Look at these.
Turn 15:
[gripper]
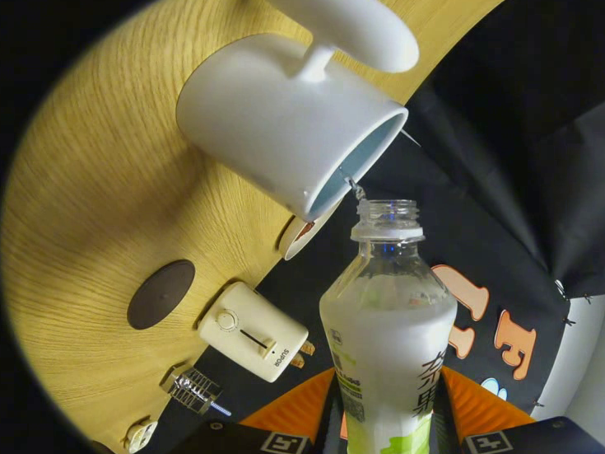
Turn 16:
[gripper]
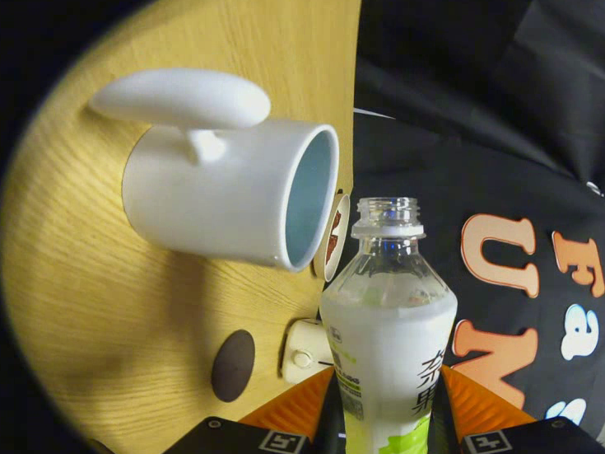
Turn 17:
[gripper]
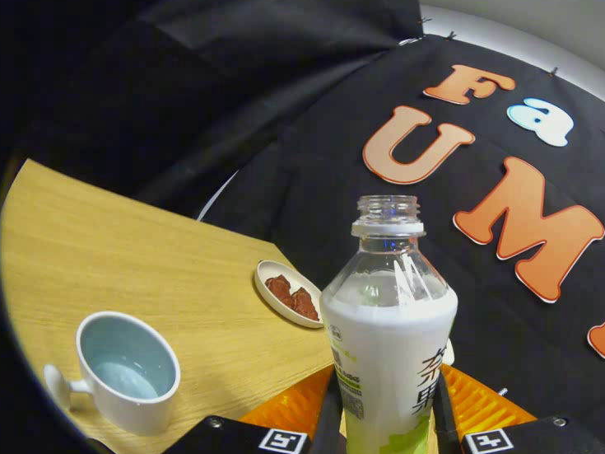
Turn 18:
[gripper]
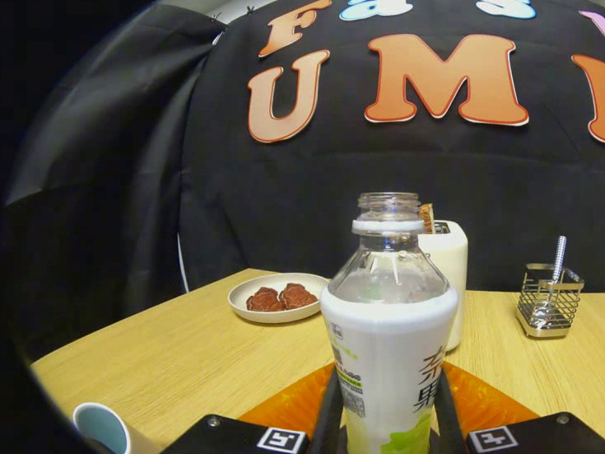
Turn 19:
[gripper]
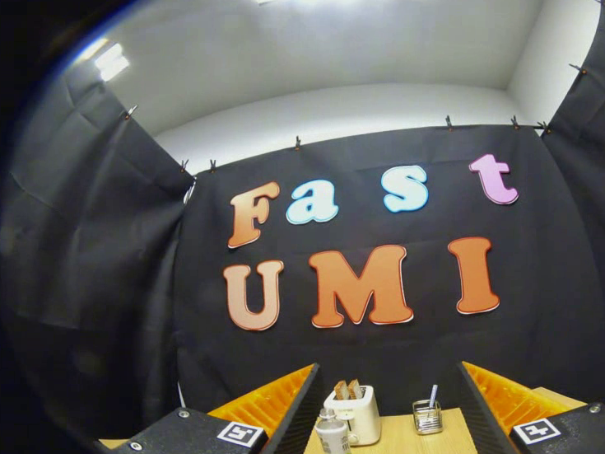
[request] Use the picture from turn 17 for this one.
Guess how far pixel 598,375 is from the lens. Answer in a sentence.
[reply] Its depth is about 22.2 cm.
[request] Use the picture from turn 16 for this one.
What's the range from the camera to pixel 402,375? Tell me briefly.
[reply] Around 8.1 cm.
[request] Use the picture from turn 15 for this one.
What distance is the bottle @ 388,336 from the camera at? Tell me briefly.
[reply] Roughly 7.8 cm from the viewpoint.
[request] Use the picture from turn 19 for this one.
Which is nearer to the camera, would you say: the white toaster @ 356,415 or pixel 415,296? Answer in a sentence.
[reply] The white toaster @ 356,415 is nearer.
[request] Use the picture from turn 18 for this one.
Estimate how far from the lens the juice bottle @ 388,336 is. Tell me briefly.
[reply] Maybe 7.8 cm.
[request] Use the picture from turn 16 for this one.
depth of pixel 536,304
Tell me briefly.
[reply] Approximately 52.6 cm.
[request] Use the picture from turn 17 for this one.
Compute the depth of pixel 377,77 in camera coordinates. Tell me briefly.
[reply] About 88.2 cm from the camera.
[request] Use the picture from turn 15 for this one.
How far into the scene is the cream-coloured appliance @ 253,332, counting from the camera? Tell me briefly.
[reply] Maybe 35.7 cm.
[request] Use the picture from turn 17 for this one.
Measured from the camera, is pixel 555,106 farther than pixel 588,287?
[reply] yep
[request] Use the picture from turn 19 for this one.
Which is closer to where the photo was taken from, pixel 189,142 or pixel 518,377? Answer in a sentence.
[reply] Pixel 518,377 is in front.
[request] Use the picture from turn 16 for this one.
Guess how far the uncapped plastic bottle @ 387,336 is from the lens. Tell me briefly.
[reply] About 7.9 cm.
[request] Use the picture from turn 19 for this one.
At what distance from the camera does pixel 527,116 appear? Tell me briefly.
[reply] Maybe 158.1 cm.
